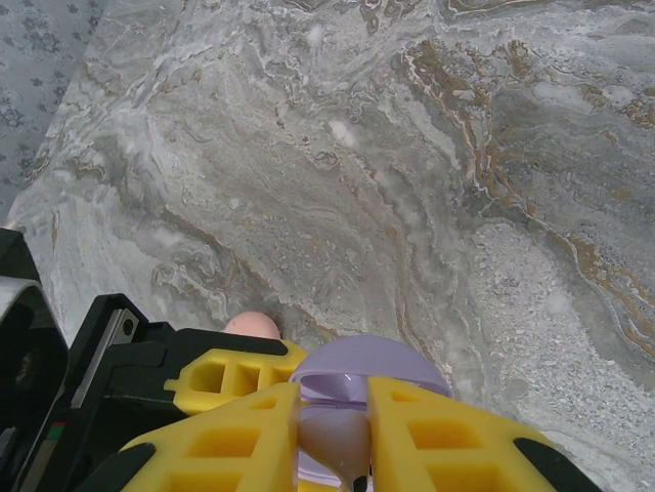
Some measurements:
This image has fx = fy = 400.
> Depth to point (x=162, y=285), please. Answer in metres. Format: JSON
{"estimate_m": 0.374}
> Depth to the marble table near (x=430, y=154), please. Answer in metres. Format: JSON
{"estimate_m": 0.291}
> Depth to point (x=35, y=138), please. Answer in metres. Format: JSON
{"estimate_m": 0.572}
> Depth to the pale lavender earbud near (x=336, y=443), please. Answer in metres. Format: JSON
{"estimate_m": 0.083}
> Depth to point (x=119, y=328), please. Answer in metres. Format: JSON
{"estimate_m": 0.145}
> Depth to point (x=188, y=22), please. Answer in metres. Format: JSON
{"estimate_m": 0.454}
